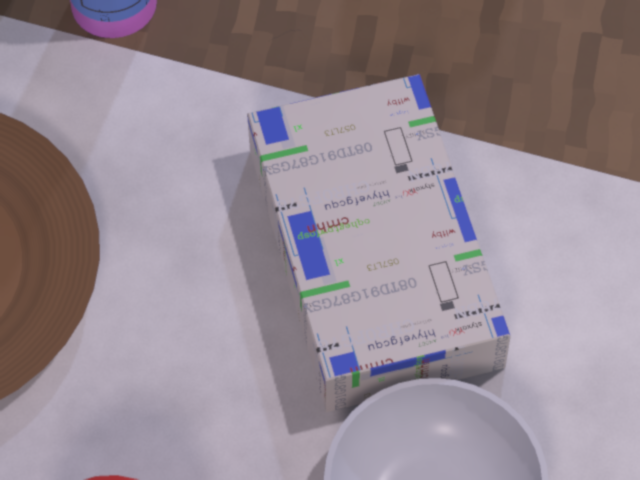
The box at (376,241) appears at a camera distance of 987 millimetres.
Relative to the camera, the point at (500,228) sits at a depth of 1033 millimetres.
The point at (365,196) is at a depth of 999 millimetres.
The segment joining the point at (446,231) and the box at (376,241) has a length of 35 millimetres.
